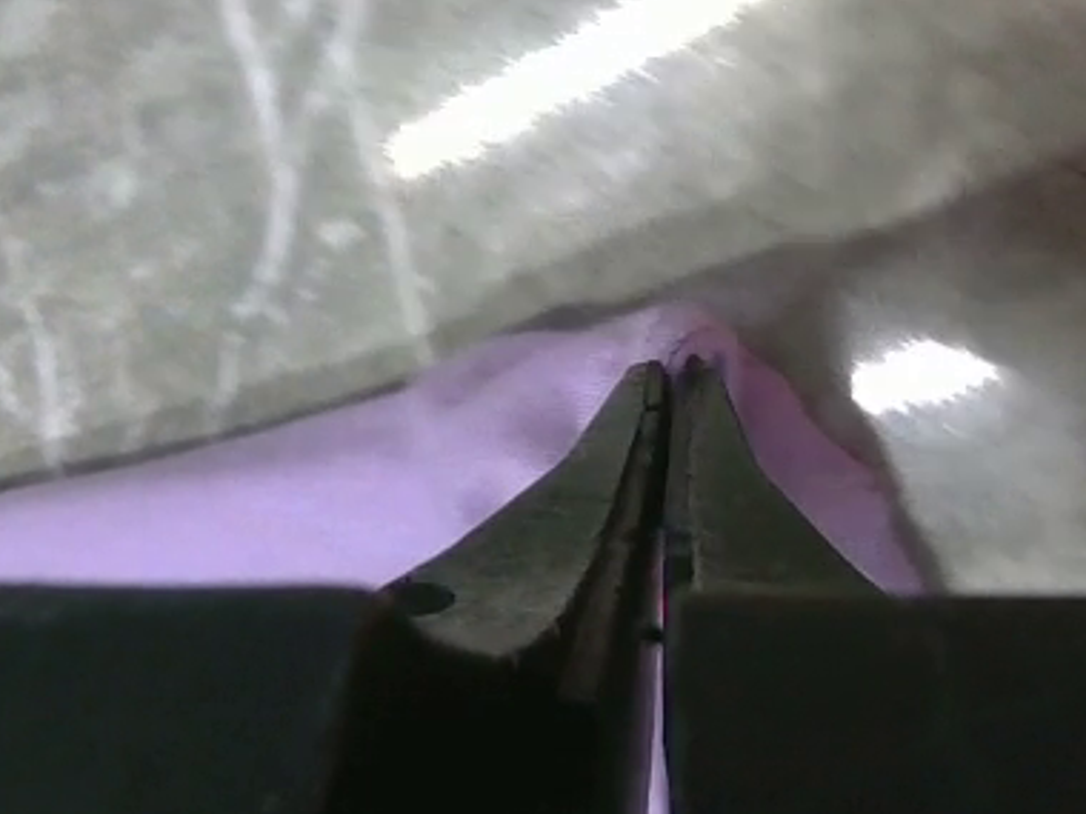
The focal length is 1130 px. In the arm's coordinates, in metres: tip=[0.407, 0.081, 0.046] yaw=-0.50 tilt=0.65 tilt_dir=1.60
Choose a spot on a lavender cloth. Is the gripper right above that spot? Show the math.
Lavender cloth: pixel (492, 464)
Where the gripper would land: (757, 311)
Error right in the picture ≈ -0.048 m
Error up in the picture ≈ -0.034 m
Picture right, in the arm's axes = (cos(yaw), sin(yaw)) = (cos(-0.50), sin(-0.50)) = (0.878, -0.479)
Picture up, in the arm's axes = (-sin(yaw), cos(yaw)) = (0.479, 0.878)
Move = error right · picture right + error up · picture up = -0.048 · (0.878, -0.479) + (-0.034) · (0.479, 0.878) = (-0.058, -0.007) m
Goal = tip + move = (0.407, 0.081) + (-0.058, -0.007) = (0.349, 0.074) m
Distance to move = √((-0.058)² + (-0.007)²) = 0.058 m
Lined up (within 0.02 m)? 0.058 ≥ 0.02, so no
